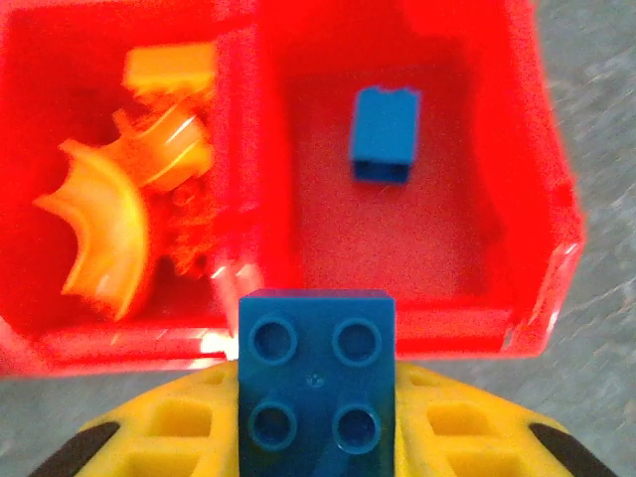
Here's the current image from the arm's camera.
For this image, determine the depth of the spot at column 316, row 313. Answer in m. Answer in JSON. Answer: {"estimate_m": 0.078}
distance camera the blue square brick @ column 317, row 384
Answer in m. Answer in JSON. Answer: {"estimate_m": 0.076}
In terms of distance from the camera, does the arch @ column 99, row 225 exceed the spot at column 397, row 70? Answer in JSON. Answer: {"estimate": false}
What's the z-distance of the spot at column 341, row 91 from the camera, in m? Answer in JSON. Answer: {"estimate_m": 0.236}
